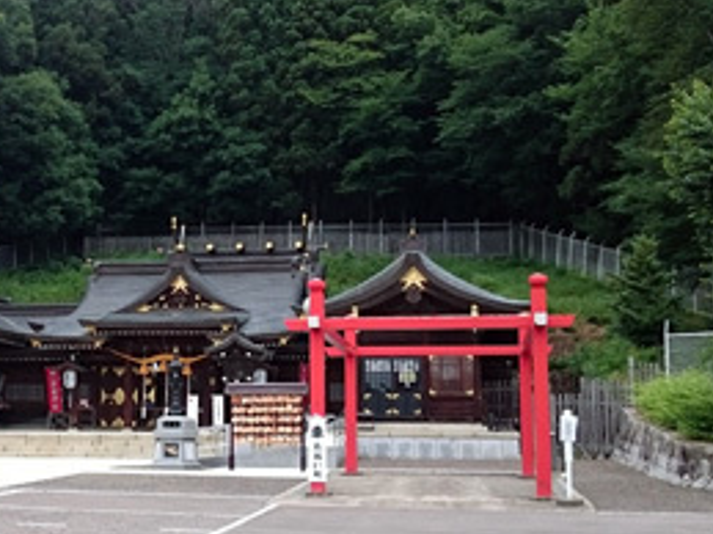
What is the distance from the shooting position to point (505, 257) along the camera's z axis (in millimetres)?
53234

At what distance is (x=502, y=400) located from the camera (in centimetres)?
3155

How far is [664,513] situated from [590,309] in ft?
84.6

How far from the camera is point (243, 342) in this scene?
30.0m

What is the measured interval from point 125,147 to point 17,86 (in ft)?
25.8

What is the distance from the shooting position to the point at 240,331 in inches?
1226

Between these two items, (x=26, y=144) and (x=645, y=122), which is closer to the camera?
(x=645, y=122)

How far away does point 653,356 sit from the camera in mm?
28305

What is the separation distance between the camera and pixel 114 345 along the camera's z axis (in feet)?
105

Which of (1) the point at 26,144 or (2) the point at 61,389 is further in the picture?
(1) the point at 26,144

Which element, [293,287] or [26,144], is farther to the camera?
[26,144]

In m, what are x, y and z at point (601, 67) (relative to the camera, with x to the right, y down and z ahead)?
(9.13, -7.57, 41.44)

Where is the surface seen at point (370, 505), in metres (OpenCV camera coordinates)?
(0.19, 3.52, 15.35)

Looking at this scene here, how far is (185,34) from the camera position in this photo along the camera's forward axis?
65.9 m

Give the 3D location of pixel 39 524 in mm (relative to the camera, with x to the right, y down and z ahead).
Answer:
(-3879, 3178, 12205)

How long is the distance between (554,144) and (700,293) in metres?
19.4

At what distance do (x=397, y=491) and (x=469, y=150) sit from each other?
3779cm

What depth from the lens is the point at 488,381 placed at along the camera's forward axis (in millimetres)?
32236

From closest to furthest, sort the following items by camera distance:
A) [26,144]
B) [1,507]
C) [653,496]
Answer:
[1,507] < [653,496] < [26,144]

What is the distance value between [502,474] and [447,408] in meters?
9.53

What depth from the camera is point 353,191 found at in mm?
55532

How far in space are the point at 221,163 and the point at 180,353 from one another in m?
26.7

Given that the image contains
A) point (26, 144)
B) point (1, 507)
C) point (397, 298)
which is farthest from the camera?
point (26, 144)
